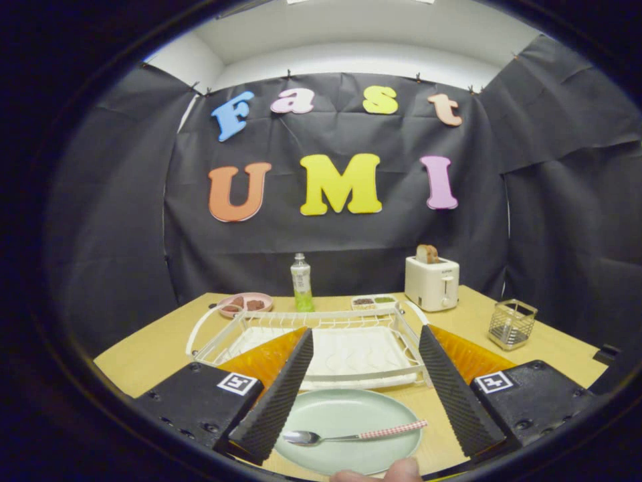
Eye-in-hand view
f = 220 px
> Along the viewing direction, how far away is the spot at pixel x=315, y=266?
I'd estimate 88.6 centimetres.
> From where this photo was taken, how far away is the spot at pixel x=304, y=242?
Its depth is about 88.5 centimetres.
> Between the spot at pixel x=260, y=372 and the spot at pixel x=293, y=177, what's the distance?
Looks like 88.8 centimetres.
> Q: distance between the spot at pixel x=229, y=290 and the spot at pixel x=328, y=162?
approx 77.8 centimetres
> At what distance from the camera does the spot at pixel x=328, y=162 appear?
I'd estimate 87.3 centimetres.
